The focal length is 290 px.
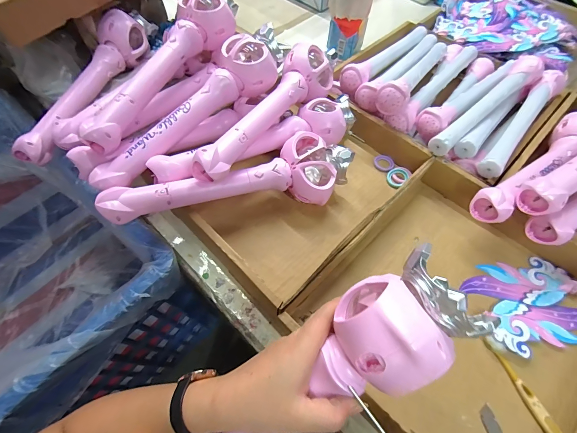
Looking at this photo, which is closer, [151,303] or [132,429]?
[132,429]

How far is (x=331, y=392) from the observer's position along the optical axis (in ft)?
0.757

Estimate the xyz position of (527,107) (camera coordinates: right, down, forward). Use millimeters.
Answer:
(442, -202, 543)

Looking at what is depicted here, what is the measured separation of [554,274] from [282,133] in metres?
0.468

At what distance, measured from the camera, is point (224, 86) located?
0.453 meters

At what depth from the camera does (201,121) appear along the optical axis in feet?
1.525

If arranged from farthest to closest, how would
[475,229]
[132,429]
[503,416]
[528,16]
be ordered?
[528,16]
[475,229]
[503,416]
[132,429]

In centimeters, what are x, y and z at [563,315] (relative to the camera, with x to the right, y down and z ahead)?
(38.6, 13.9, 40.9)

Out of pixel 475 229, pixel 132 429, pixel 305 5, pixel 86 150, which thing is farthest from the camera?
pixel 305 5

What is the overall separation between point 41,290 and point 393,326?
0.983 meters

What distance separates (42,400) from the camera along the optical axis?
14.01 inches

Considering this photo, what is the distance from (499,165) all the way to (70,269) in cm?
106.5

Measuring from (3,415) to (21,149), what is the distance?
0.366 m

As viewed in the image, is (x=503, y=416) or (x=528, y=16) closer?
(x=503, y=416)

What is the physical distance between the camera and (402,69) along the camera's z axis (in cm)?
58.5

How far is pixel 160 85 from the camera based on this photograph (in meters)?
0.457

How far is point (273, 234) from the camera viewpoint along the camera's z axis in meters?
0.465

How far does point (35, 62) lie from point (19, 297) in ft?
2.155

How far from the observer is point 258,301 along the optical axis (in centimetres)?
40.8

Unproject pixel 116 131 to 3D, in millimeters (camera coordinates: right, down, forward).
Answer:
(-245, -120, 406)

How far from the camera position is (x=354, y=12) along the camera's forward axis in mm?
622

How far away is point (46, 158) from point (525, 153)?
0.806 meters
